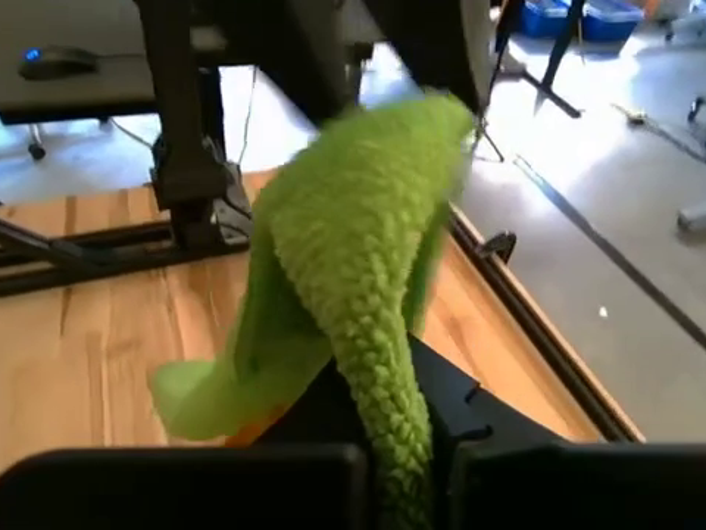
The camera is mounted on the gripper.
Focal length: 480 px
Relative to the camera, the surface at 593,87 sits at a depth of three hundred thirty-five centimetres.
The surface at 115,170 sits two hundred thirteen centimetres from the camera.
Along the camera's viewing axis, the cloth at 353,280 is eight centimetres out.
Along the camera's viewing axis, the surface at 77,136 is two hundred thirty centimetres out.
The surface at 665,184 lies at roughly two hundred fifty-five centimetres from the camera.
